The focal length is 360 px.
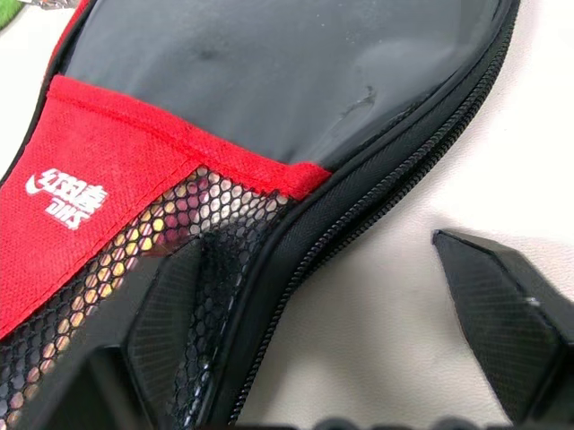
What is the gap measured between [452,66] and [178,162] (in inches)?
3.42

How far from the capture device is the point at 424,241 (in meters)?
0.104

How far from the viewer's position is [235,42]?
0.405 feet

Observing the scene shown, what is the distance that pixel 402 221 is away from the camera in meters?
0.106

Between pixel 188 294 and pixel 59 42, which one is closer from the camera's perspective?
pixel 188 294

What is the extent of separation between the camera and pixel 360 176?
3.87 inches

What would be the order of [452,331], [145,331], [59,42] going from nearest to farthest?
1. [145,331]
2. [452,331]
3. [59,42]

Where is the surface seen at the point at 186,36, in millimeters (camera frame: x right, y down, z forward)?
(-35, -66, 130)

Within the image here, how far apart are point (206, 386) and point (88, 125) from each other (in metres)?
0.096

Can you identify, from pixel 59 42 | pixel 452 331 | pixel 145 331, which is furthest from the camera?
pixel 59 42

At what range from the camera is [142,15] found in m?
0.145

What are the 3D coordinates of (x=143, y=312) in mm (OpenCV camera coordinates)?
(-25, 17, 63)

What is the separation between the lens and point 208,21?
130 mm

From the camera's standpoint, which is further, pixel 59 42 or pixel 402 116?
pixel 59 42

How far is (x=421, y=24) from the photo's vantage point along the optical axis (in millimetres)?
112

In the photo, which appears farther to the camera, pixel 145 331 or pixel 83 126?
pixel 83 126

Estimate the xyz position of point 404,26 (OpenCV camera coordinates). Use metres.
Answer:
(0.039, -0.061, 0.112)

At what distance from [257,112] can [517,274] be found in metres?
0.081

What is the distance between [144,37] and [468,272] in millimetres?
140

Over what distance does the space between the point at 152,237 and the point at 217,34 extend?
0.077 m

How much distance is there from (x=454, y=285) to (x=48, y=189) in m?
0.127

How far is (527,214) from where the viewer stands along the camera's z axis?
101 mm

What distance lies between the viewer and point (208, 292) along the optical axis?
9.3 cm
